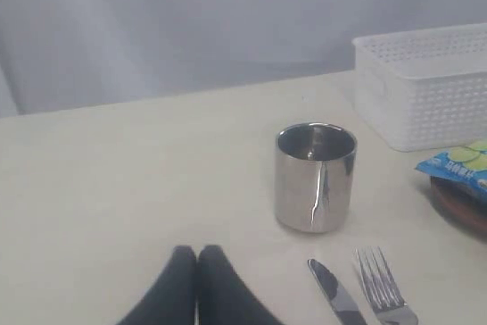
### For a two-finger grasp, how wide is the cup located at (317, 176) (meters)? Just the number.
0.06

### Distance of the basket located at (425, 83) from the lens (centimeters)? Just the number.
42

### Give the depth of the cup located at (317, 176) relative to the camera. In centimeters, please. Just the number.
34

